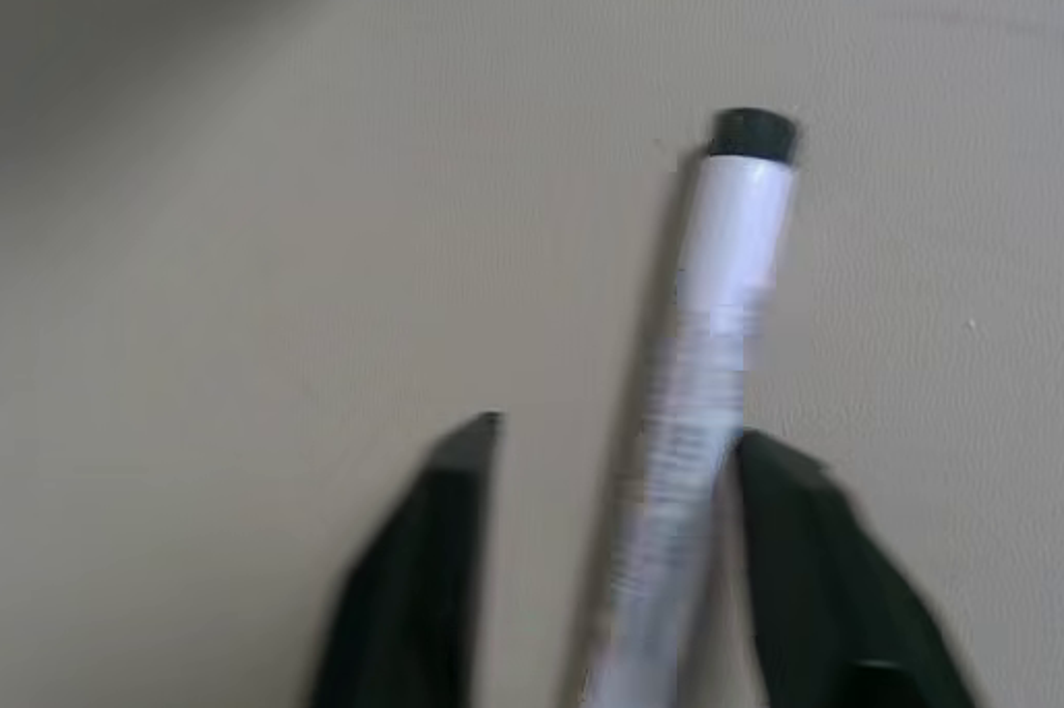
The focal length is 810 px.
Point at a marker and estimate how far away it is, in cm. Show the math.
Position in the image: (744, 177)
Edges: (643, 443), (724, 461)
Size in pixels = √((724 − 643)² + (461 − 443)²) = 83 px
Actual size ≈ 1.2 cm
Distance from the camera = focal length × actual size ÷ size in pixels = 810 × 1.2 ÷ 83 = 11.7 cm
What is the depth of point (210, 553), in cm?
14.7
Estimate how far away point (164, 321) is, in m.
0.150
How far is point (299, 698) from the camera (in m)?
0.142
